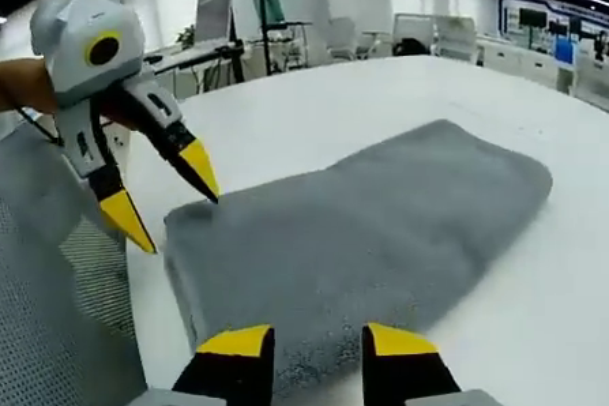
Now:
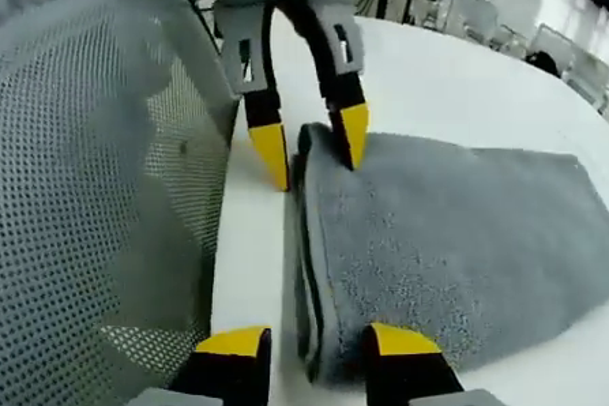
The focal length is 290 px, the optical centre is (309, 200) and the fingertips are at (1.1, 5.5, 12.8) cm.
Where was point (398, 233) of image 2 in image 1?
[264, 272]
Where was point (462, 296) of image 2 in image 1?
[340, 300]
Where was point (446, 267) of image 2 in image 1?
[316, 282]
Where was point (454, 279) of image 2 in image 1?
[327, 291]
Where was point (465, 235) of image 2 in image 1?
[330, 247]
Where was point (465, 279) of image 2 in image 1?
[339, 285]
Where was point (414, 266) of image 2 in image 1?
[285, 293]
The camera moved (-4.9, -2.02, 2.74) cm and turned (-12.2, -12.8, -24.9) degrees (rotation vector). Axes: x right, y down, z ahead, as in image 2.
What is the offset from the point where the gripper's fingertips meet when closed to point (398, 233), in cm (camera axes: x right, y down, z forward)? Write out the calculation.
Match in image 1: (264, 272)
Lens distortion: small
Without the rotation = (264, 272) rotated by (12.2, 12.8, 24.9) degrees = (316, 199)
Disparity in x = 316 - 398 = -82 px
Pixels from centre = 316 - 309 = 7 px
Depth = (focal length * move right - pixels from centre * move ahead) / disparity = (290 * (-4.9) - 7 * 2.74) / (-82) = (-1421 - 19.18) / (-82) = -1440.18 / (-82) = 17.6 cm
Right of the camera ~ 5.6 cm
Down from the camera ~ 2.1 cm
From the fingertips = (right, down, depth) - fingertips = (5.6, 2.1, 17.6) - (1.1, 5.5, 12.8) = (4.5, -3.4, 4.8) cm
Between the fingers? no
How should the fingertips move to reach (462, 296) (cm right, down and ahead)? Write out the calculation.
Match in image 1: (340, 300)
Lens distortion: too large to triangulate
Depth ~ 14.0 cm
Right of the camera ~ 8.6 cm
Down from the camera ~ 5.4 cm
From the fingertips = (right, down, depth) - fingertips = (8.6, 5.4, 14.0) - (1.1, 5.5, 12.8) = (7.5, -0.1, 1.2) cm
Between the fingers? no
